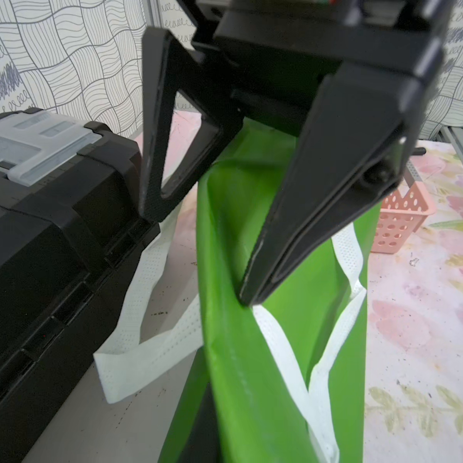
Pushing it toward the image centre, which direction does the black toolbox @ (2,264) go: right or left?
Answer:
Right.
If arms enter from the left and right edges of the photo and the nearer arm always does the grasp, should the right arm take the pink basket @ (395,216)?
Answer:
Yes.
